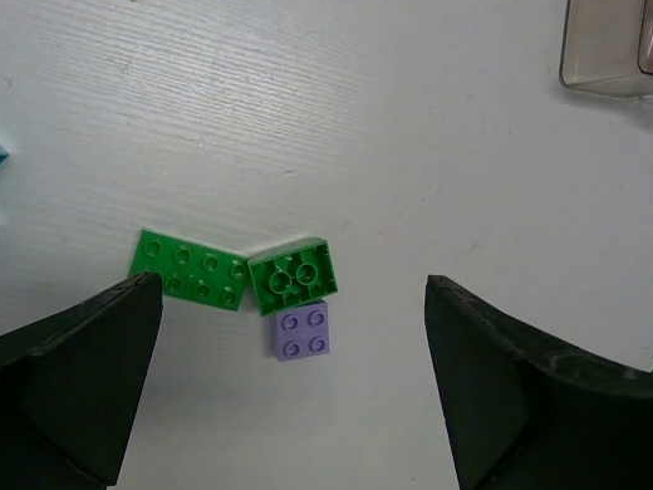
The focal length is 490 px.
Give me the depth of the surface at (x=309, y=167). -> It's about 29.6 centimetres away.
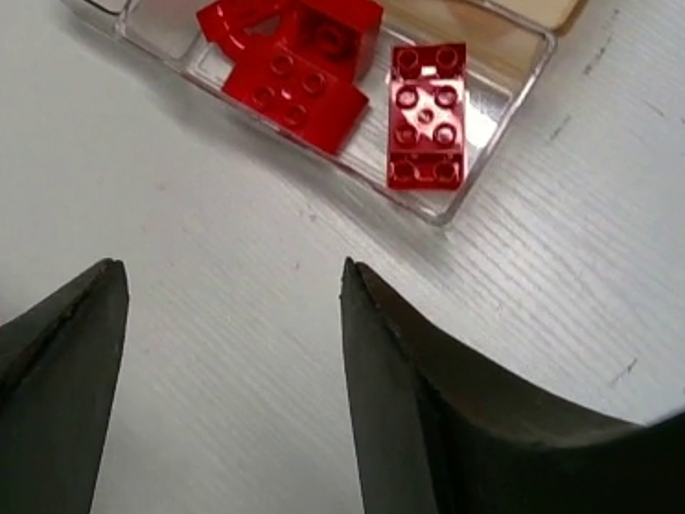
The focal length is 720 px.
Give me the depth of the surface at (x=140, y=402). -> It's about 33.1 centimetres away.
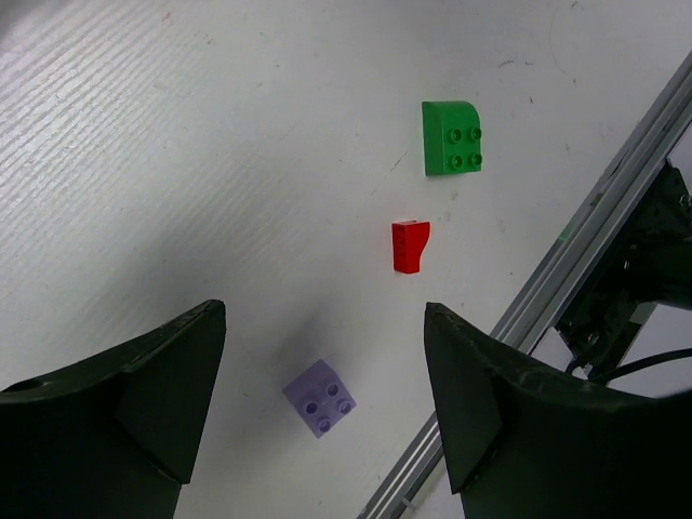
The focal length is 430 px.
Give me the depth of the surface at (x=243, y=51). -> It's about 22.0 centimetres away.
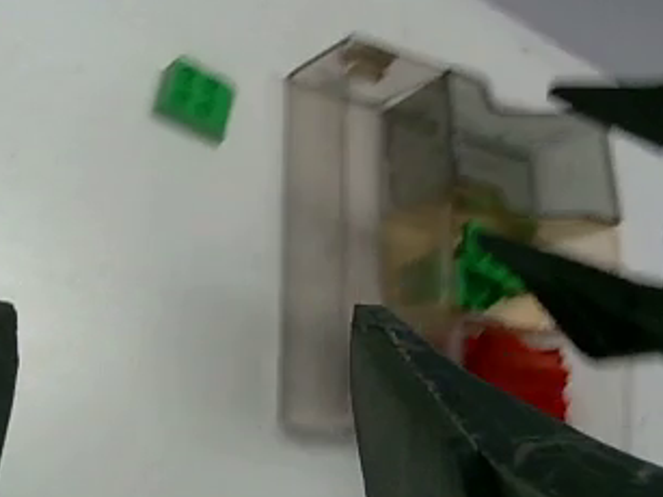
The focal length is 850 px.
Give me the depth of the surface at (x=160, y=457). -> It's about 45.0 centimetres away.
